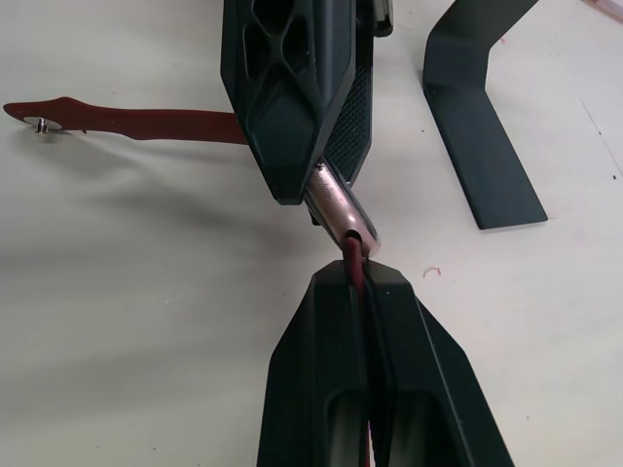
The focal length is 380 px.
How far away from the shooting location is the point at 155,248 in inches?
5.31

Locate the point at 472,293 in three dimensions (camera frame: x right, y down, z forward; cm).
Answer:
(7.7, 2.9, 18.3)

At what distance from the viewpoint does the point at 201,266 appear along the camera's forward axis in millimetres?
138

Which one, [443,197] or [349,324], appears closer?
[349,324]

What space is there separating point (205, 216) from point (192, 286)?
0.03 metres

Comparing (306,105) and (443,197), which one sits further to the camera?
(443,197)

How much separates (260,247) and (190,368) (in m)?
0.05

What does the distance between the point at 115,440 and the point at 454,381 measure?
0.10 m

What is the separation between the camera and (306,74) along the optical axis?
0.250ft

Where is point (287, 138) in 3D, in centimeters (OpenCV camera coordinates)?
(-0.5, -2.0, 8.0)

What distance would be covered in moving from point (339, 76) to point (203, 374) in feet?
0.33

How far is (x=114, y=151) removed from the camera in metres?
0.14

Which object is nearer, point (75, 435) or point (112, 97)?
point (75, 435)

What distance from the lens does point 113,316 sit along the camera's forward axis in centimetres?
12.2

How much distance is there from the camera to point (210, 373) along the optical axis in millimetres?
126

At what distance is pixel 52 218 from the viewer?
127mm

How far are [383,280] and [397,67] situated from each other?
199 mm

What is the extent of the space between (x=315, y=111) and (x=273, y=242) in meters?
0.08

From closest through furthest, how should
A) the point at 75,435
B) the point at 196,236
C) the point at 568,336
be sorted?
the point at 75,435 → the point at 196,236 → the point at 568,336

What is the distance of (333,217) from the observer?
93 mm

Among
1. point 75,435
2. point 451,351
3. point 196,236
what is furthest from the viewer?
point 196,236

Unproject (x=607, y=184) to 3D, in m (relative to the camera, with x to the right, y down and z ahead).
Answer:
(0.216, -0.037, 0.276)

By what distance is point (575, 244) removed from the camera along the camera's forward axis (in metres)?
0.23
